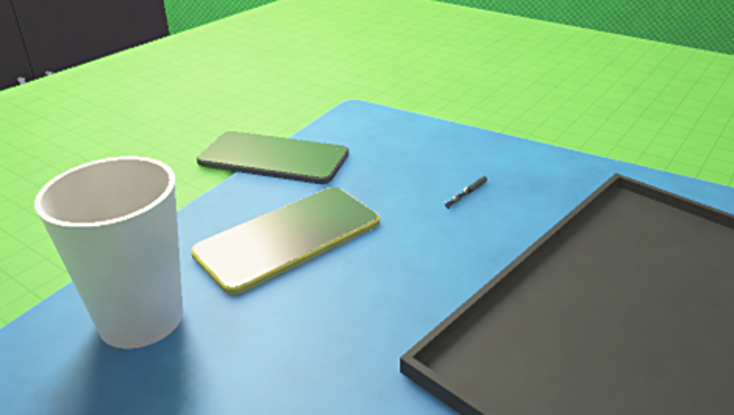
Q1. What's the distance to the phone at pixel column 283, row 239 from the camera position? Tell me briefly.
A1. 52.8 cm.

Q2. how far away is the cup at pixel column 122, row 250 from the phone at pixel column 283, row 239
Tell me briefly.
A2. Best guess: 15.9 cm.

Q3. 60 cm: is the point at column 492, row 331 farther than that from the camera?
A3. no

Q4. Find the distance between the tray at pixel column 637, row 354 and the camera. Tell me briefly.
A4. Depth: 42.2 cm.

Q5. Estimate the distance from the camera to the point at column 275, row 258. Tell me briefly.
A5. I'd say 50.8 cm.

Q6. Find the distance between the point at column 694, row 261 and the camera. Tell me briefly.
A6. 50.0 cm or so.

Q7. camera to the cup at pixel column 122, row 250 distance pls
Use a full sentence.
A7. The camera is 39.0 cm from the cup at pixel column 122, row 250.

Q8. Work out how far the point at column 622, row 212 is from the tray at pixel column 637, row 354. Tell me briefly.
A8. My estimate is 17.0 cm.

